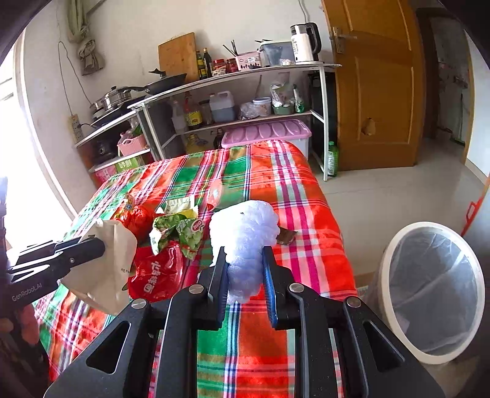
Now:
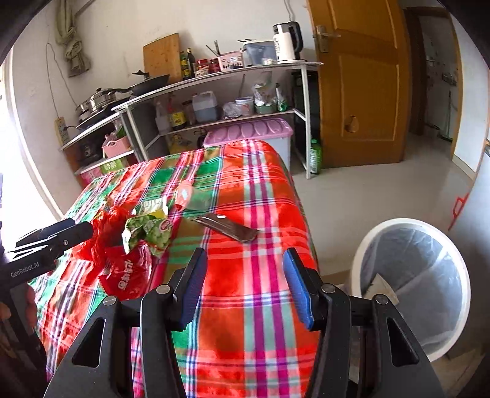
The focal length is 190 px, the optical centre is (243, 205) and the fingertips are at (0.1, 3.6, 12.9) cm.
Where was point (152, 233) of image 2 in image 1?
[184, 234]
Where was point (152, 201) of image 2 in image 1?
[179, 200]
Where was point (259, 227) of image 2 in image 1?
[296, 228]
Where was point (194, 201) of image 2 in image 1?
[224, 201]
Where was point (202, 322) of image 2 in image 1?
[242, 327]
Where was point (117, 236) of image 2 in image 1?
[143, 236]
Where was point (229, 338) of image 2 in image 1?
[272, 343]
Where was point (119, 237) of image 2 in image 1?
[146, 237]
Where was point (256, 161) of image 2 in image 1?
[284, 162]
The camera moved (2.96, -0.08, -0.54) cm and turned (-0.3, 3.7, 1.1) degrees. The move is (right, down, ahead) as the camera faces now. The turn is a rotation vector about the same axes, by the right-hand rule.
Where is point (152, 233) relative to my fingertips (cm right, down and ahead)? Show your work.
Same point in image 1: (184, 234)
Lens distortion: too large to triangulate
Estimated depth ≈ 20.7 cm
Right of the camera ≈ -10.9 cm
Down from the camera ≈ 3.3 cm
From the fingertips = (right, down, depth) - fingertips = (-10.9, 3.3, 20.7) - (0.1, 3.6, 12.9) = (-11.0, -0.3, 7.8) cm
Between the fingers? no
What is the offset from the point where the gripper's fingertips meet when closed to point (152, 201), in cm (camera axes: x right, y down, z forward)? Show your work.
Same point in image 1: (179, 200)
Lens distortion: too large to triangulate
Estimated depth ≈ 29.5 cm
Right of the camera ≈ -15.4 cm
Down from the camera ≈ -0.7 cm
From the fingertips = (right, down, depth) - fingertips = (-15.4, -0.7, 29.5) - (0.1, 3.6, 12.9) = (-15.5, -4.3, 16.6) cm
Between the fingers? no
